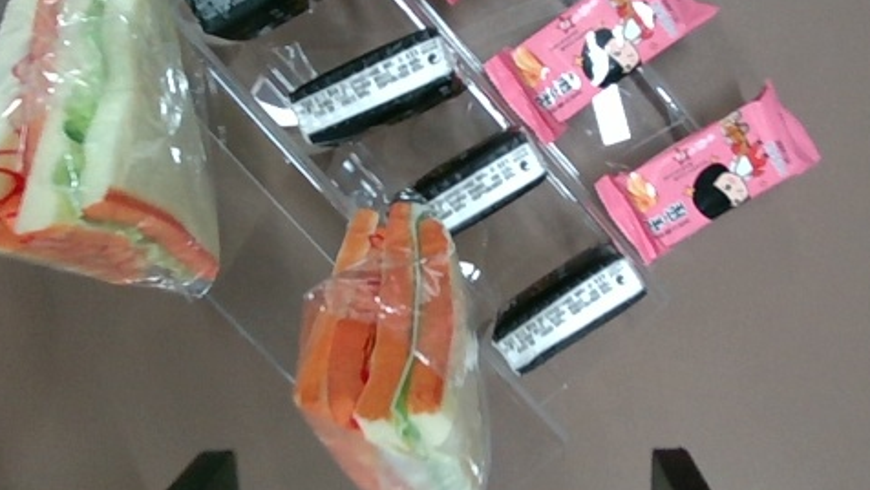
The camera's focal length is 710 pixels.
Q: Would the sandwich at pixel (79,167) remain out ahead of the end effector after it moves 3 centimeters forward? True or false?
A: true
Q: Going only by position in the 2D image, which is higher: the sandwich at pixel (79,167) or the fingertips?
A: the sandwich at pixel (79,167)
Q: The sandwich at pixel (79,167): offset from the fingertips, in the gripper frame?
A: 11.6 centimeters to the left, 6.0 centimeters up, 6.4 centimeters forward
